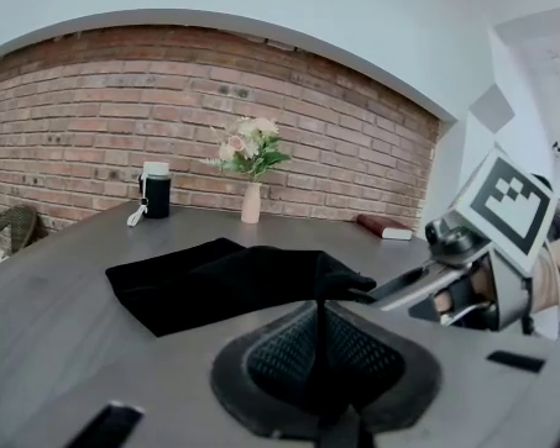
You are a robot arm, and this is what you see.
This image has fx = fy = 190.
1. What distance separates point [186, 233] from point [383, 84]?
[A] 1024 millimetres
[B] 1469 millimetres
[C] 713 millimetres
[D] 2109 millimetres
A
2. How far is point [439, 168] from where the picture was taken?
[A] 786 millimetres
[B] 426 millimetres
A
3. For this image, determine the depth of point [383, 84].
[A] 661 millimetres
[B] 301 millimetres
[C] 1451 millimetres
A
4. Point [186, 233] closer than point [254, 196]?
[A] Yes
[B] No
A
